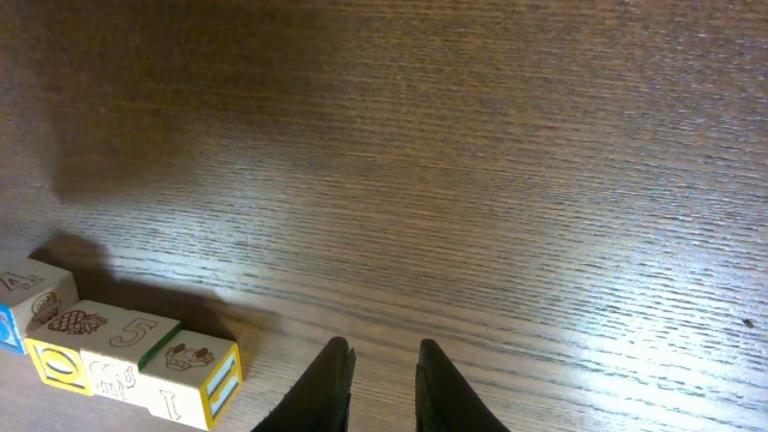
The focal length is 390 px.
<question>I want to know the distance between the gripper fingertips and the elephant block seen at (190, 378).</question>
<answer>11.6cm</answer>
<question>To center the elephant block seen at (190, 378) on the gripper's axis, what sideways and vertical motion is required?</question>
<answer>left 8.3cm, then down 6.3cm</answer>
